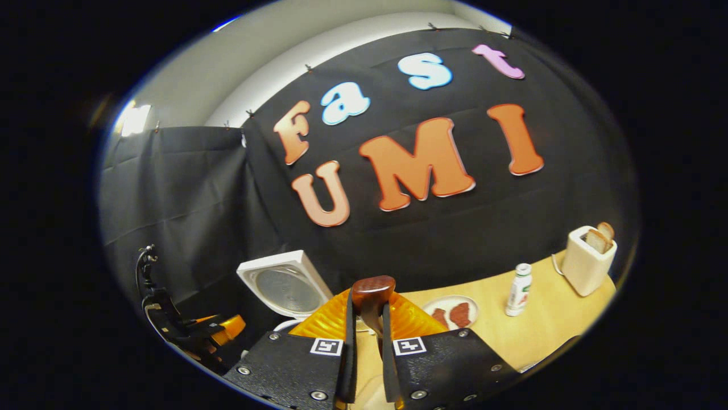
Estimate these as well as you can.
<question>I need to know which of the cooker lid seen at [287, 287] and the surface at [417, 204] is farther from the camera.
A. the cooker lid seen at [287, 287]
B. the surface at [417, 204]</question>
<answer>B</answer>
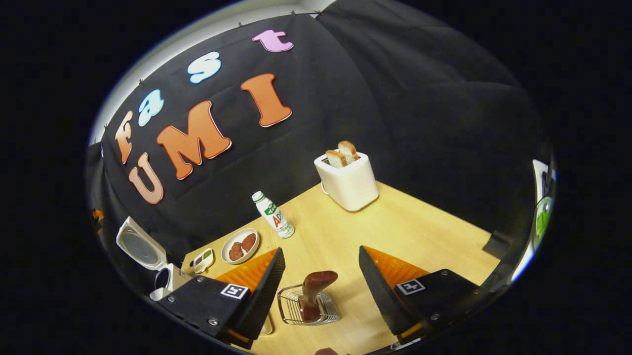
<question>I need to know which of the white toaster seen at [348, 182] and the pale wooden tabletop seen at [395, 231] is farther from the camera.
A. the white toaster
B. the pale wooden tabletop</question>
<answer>A</answer>
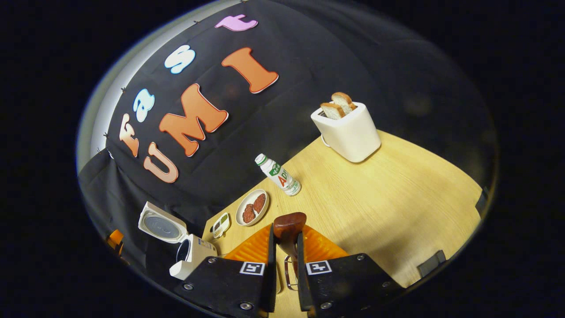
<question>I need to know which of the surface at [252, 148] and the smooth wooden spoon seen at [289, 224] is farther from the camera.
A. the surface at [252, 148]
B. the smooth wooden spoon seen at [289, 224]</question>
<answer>A</answer>
